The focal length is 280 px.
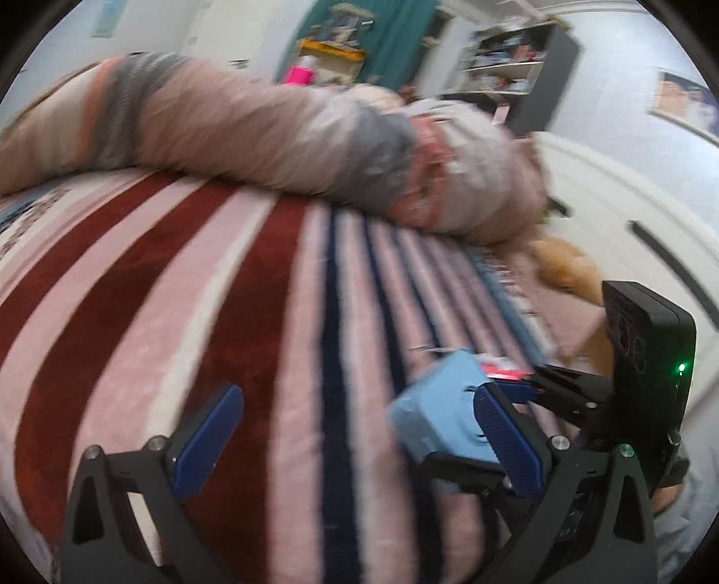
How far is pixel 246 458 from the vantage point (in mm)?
156

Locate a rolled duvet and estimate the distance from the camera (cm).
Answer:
(269,139), 41.6 cm

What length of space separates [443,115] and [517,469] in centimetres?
72.6

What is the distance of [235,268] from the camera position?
299mm

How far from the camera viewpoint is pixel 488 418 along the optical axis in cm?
9.4

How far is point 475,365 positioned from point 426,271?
33.5cm

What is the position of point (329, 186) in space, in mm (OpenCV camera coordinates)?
(-58, -238, 521)

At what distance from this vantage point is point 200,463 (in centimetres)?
6.7

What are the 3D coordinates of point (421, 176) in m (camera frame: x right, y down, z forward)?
(0.140, -0.281, 0.550)

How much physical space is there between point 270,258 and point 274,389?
0.626ft

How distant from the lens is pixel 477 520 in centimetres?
16.6

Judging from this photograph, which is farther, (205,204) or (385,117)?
(385,117)

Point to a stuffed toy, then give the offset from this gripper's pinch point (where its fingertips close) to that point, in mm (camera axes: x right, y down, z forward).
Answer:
[561, 265], offset (487, -125, 391)

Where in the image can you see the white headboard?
(629, 216)

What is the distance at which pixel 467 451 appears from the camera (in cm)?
12.8

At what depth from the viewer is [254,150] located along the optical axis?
0.42m

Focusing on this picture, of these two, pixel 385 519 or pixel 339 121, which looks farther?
pixel 339 121

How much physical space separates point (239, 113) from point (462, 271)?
541mm

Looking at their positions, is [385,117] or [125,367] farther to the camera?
[385,117]

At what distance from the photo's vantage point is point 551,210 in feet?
3.03

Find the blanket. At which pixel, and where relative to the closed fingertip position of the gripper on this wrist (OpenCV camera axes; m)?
(179, 288), offset (-0.183, -0.051, 0.110)
